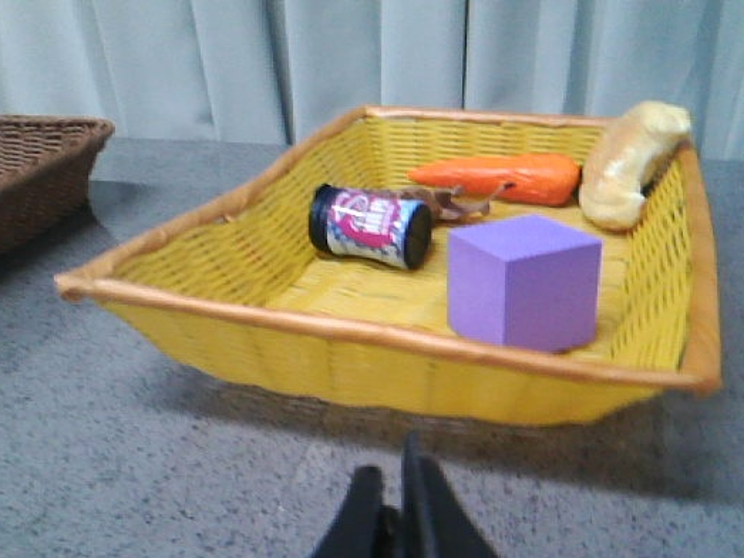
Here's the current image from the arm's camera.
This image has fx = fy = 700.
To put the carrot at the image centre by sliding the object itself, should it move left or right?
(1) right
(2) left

2

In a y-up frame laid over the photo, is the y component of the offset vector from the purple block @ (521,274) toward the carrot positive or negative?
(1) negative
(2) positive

2

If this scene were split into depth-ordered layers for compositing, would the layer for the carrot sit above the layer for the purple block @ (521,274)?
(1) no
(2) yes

1

